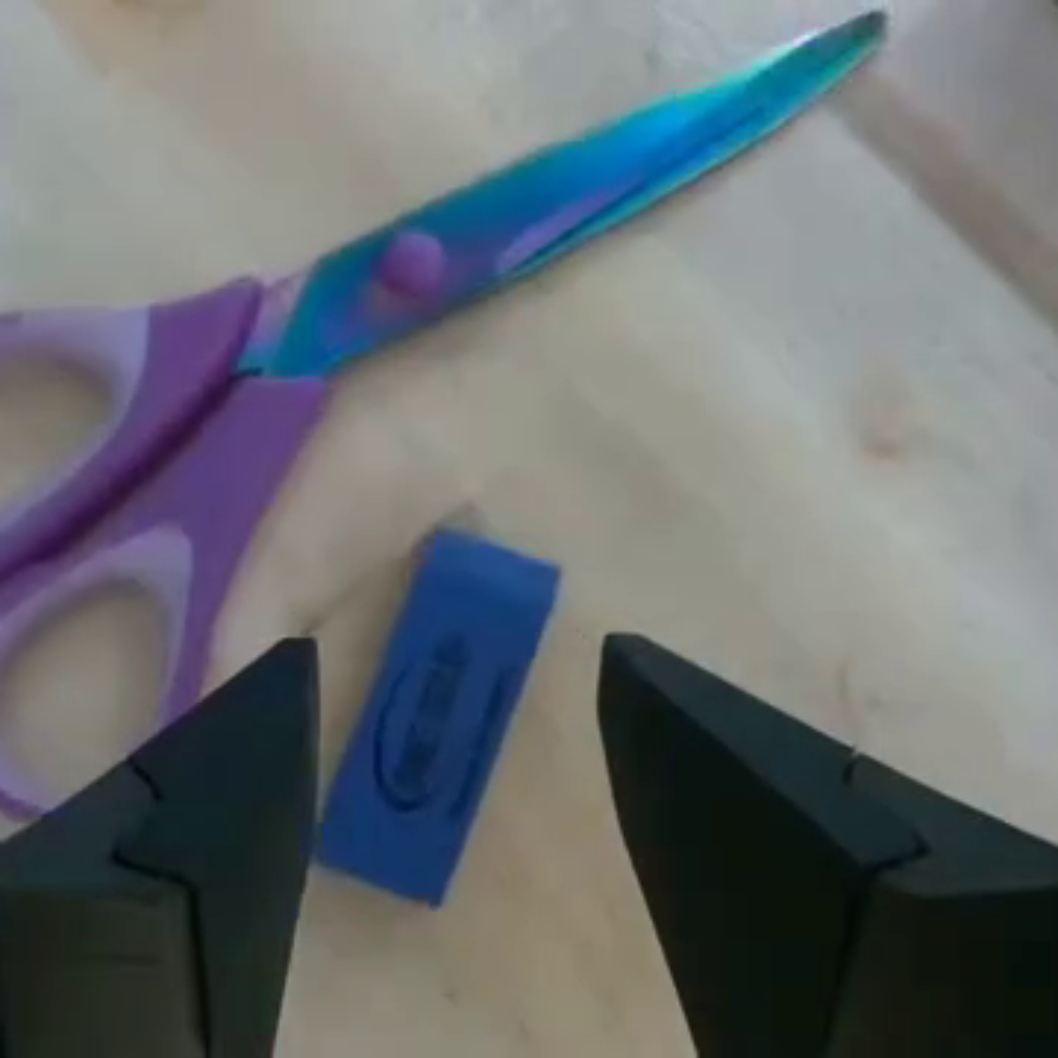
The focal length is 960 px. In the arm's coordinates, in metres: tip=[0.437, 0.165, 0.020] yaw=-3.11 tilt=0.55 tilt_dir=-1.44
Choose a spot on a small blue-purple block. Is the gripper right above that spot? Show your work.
Small blue-purple block: at (439, 733)
Going straight down, the gripper lands at: (477, 697)
Offset right in the image ≈ -0.005 m
Offset up in the image ≈ -0.005 m
Image right, in the arm's axes = (cos(yaw), sin(yaw)) = (cos(-3.11), sin(-3.11)) = (-1.000, -0.032)
Image up, in the arm's axes = (-sin(yaw), cos(yaw)) = (0.032, -1.000)
Move = offset right · image right + offset up · image up = -0.005 · (-1.000, -0.032) + (-0.005) · (0.032, -1.000) = (0.005, 0.005) m
Target = tip + move = (0.437, 0.165) + (0.005, 0.005) = (0.442, 0.170) m
Length of the move = √(0.005² + 0.005²) = 0.007 m
Lined up (within 0.02 m)? 0.007 < 0.02, so yes
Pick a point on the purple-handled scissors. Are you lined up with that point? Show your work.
Purple-handled scissors: at (130, 471)
Going straight down, the gripper lands at: (477, 697)
Offset right in the image ≈ -0.049 m
Offset up in the image ≈ 0.033 m
Image right, in the arm's axes = (cos(yaw), sin(yaw)) = (cos(-3.11), sin(-3.11)) = (-1.000, -0.032)
Image up, in the arm's axes = (-sin(yaw), cos(yaw)) = (0.032, -1.000)
Move = offset right · image right + offset up · image up = -0.049 · (-1.000, -0.032) + 0.033 · (0.032, -1.000) = (0.050, -0.031) m
Target = tip + move = (0.437, 0.165) + (0.050, -0.031) = (0.487, 0.134) m
Length of the move = √(0.050² + (-0.031)²) = 0.059 m
Lined up (within 0.02 m)? 0.059 ≥ 0.02, so no
